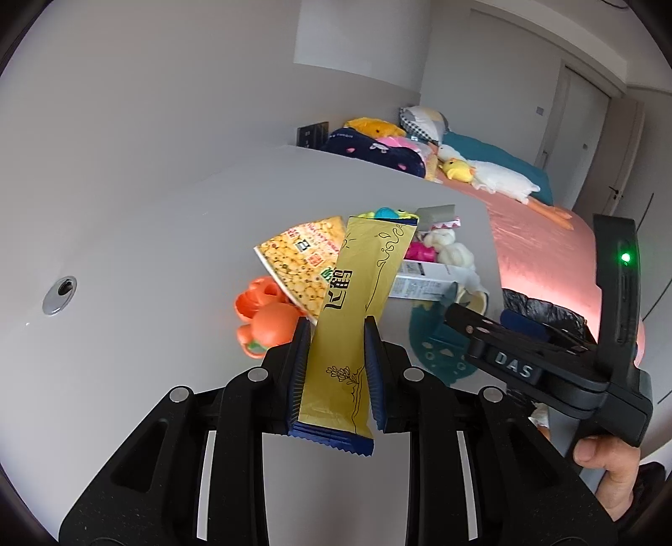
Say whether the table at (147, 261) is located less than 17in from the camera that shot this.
Yes.
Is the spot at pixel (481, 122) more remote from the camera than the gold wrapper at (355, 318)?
Yes.
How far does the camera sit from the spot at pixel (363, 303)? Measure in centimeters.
That's 13.3cm.
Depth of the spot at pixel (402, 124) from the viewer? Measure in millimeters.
That's 1693mm.
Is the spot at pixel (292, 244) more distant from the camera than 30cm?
No.
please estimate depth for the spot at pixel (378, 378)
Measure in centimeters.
I'd estimate 8.5cm.
